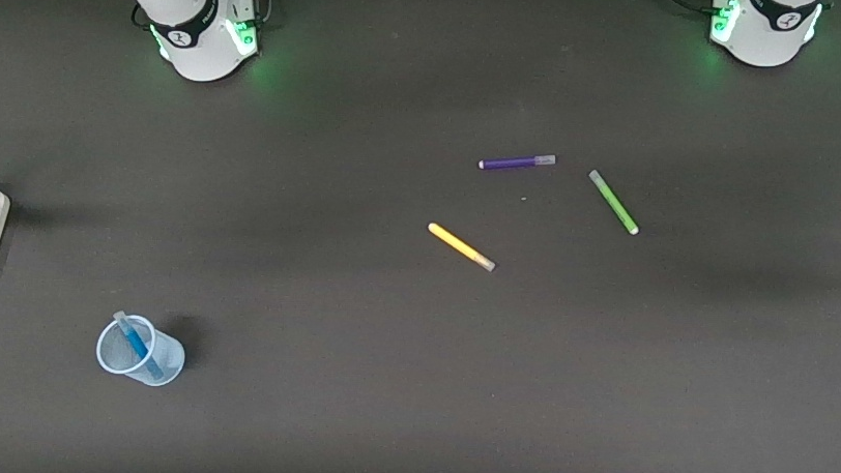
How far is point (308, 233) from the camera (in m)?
1.151
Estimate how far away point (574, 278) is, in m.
1.103
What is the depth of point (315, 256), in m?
1.134
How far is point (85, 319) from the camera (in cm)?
111.3
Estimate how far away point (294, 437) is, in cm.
103.2
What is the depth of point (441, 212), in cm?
115.4
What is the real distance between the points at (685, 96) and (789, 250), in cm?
32.9
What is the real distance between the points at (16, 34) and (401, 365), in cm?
103.2
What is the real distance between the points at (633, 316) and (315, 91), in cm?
70.2
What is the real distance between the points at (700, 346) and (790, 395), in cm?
14.7
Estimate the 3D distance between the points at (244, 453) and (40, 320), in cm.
42.7
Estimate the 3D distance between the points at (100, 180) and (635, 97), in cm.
96.8
